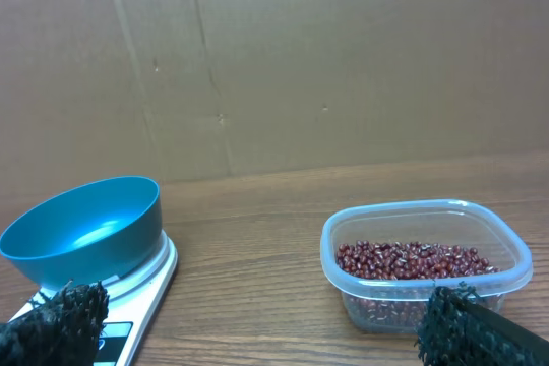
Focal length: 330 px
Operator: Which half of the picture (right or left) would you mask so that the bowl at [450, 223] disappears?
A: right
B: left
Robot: A
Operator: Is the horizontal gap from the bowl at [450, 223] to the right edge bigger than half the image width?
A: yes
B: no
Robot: B
